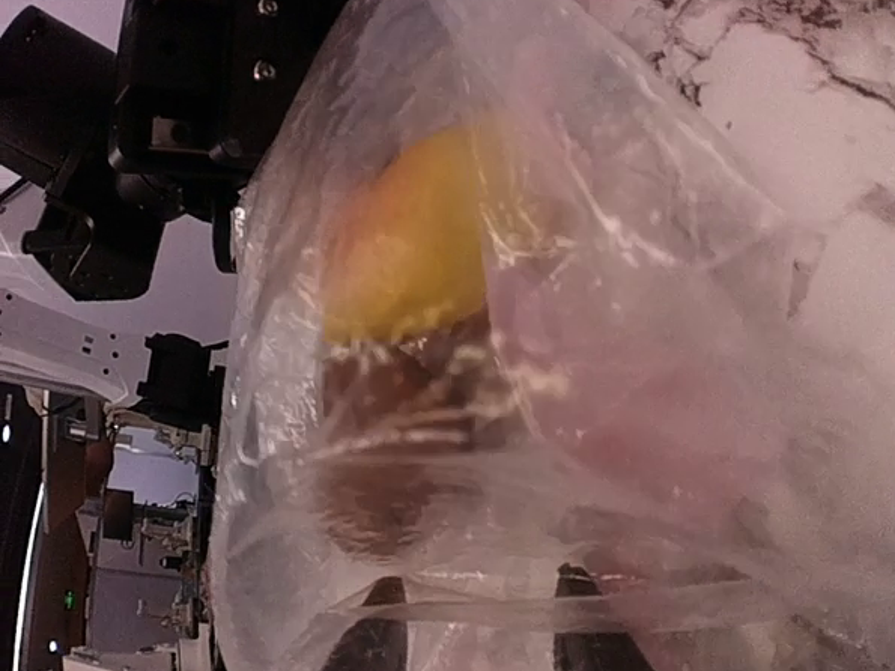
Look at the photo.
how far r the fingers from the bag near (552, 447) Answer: 1.6 in
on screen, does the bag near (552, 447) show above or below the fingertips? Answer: above
